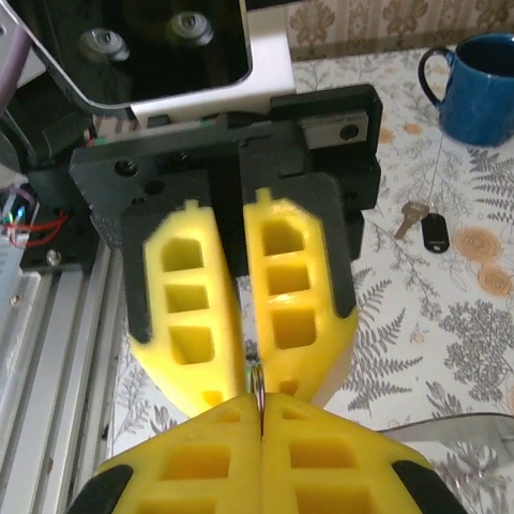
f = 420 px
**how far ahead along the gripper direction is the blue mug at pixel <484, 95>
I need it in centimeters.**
About 36.5 cm.

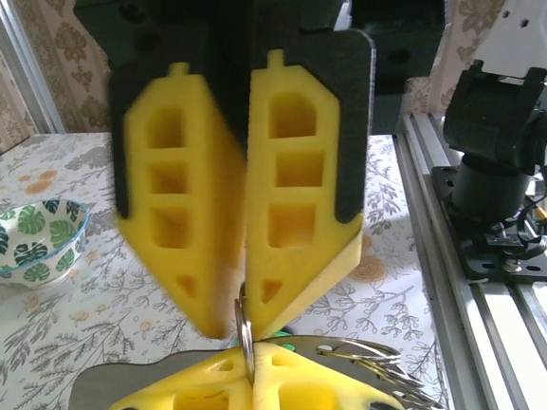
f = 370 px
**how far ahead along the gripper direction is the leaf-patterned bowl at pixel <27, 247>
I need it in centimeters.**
About 29.1 cm.

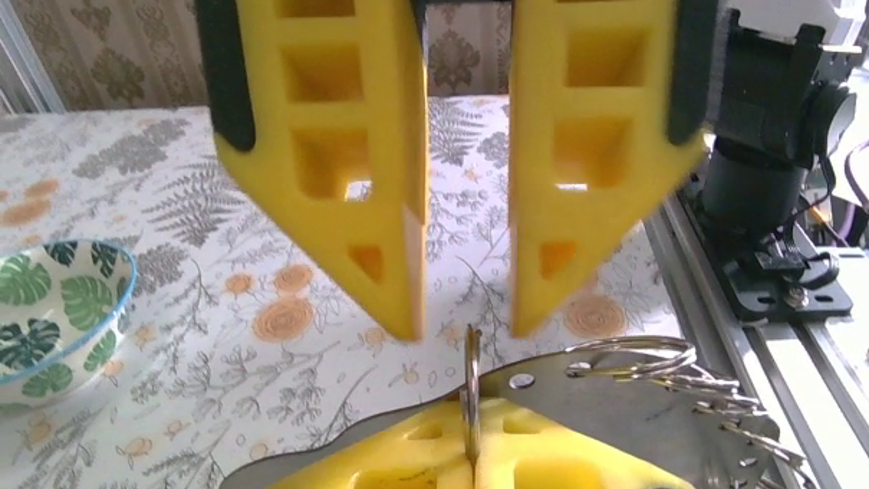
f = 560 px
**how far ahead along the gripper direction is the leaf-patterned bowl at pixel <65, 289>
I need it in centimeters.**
About 23.8 cm.

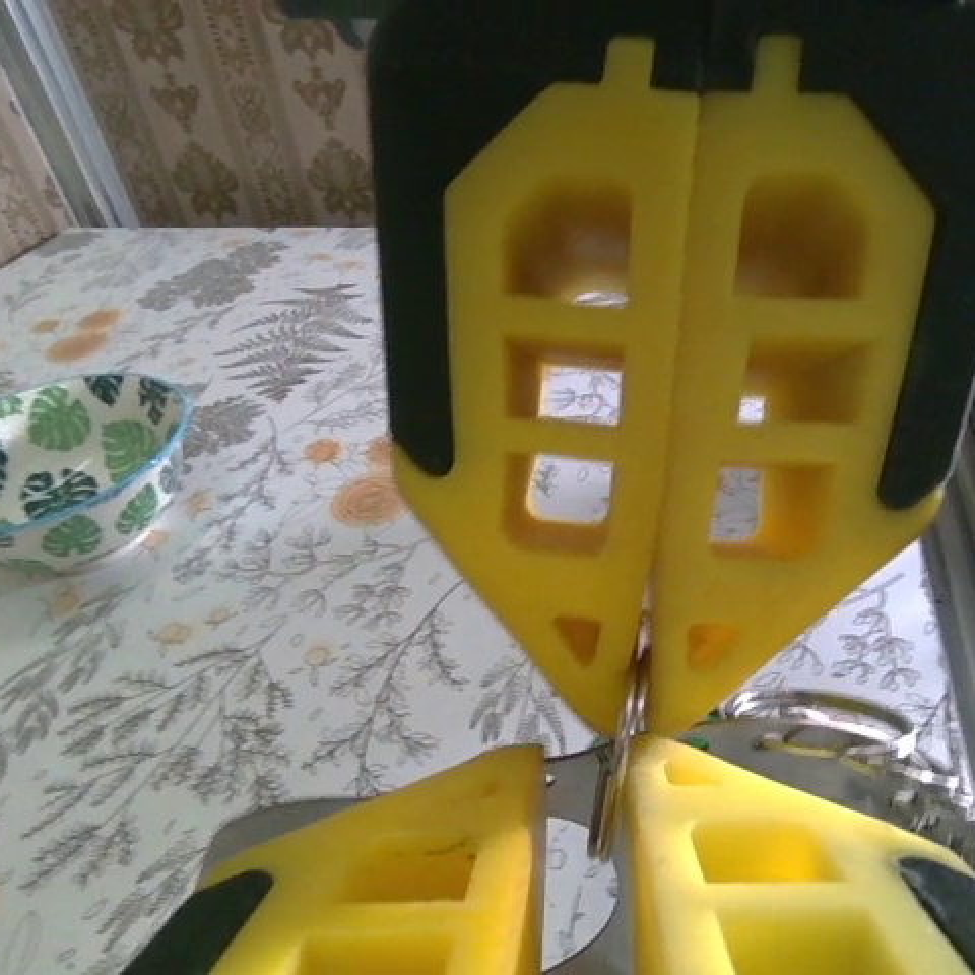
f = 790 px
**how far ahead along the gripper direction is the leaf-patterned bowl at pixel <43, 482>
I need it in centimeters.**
About 28.3 cm.

